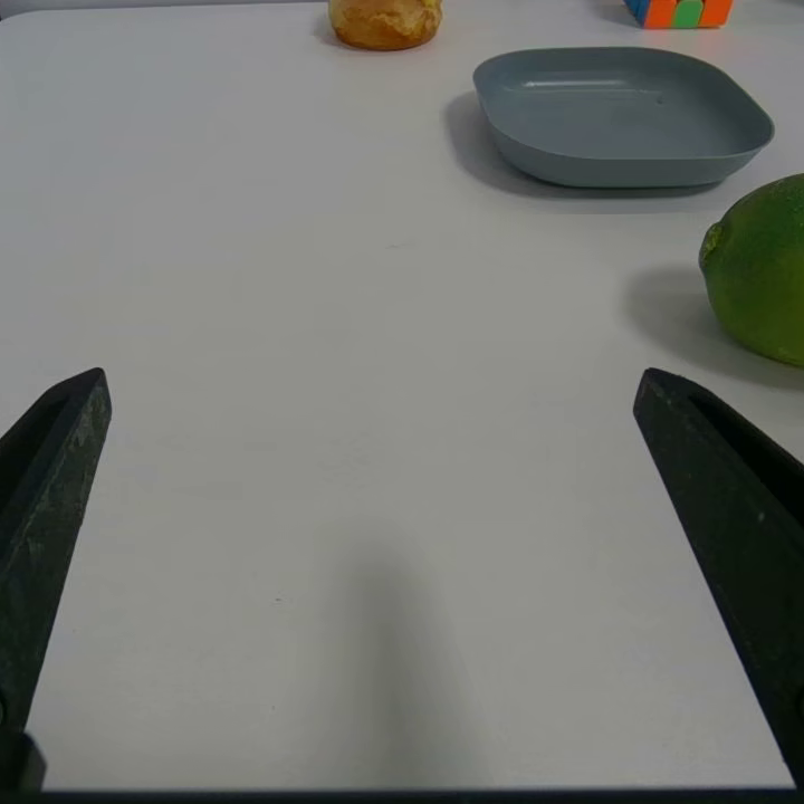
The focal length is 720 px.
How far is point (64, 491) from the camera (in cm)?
10.1
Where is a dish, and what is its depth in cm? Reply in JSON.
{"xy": [618, 116], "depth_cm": 38.6}
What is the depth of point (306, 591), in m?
0.19
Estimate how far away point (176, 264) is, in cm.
30.7
